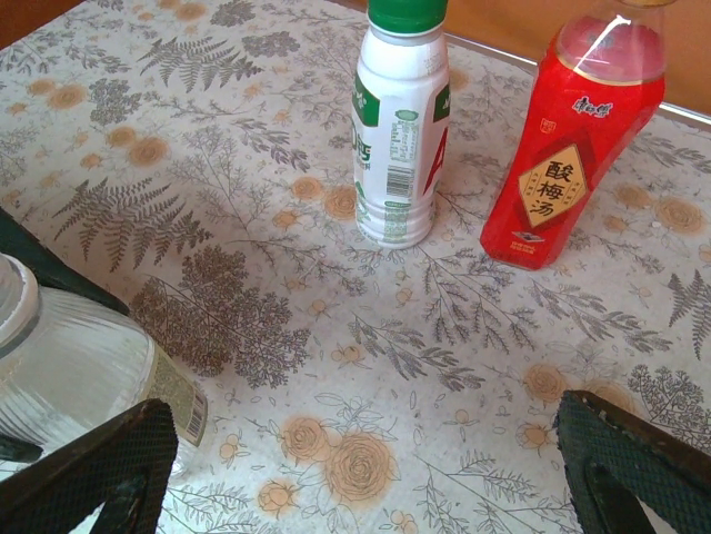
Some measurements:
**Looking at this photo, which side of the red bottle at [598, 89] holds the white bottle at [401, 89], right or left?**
left

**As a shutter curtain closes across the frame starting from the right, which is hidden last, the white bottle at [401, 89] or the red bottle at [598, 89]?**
the white bottle

